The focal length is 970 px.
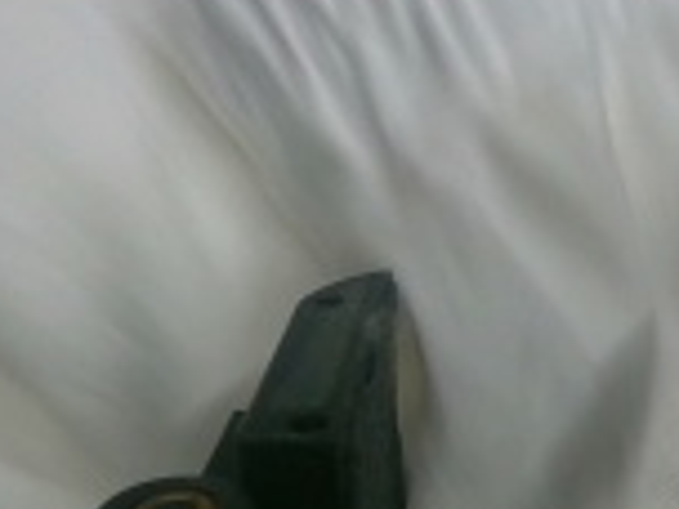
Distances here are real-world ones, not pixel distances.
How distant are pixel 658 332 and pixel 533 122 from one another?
58mm

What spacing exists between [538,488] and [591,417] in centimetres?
1.8

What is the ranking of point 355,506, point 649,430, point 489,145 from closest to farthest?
point 355,506 → point 649,430 → point 489,145

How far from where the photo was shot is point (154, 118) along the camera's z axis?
22.8 cm

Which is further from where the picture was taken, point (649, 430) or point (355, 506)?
point (649, 430)

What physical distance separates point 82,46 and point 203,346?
8.8cm

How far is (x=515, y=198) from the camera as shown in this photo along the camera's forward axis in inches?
8.19

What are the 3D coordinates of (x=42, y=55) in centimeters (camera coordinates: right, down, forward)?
(-6.8, -4.6, 24.0)

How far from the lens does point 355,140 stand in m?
0.219

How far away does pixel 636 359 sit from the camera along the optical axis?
0.186 meters

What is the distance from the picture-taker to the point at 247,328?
0.196 m

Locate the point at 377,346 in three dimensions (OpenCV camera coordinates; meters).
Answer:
(0.005, 0.010, 0.110)

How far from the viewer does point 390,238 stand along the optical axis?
0.204 m

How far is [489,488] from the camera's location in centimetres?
17.1

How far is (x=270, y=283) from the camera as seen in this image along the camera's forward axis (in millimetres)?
202

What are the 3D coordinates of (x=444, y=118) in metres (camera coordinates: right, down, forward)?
(0.024, -0.031, 0.222)

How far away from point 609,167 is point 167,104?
0.332 ft

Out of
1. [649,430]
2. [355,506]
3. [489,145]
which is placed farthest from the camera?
[489,145]

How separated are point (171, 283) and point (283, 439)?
0.413ft

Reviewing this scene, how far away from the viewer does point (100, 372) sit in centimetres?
19.1

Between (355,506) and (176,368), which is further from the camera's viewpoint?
(176,368)
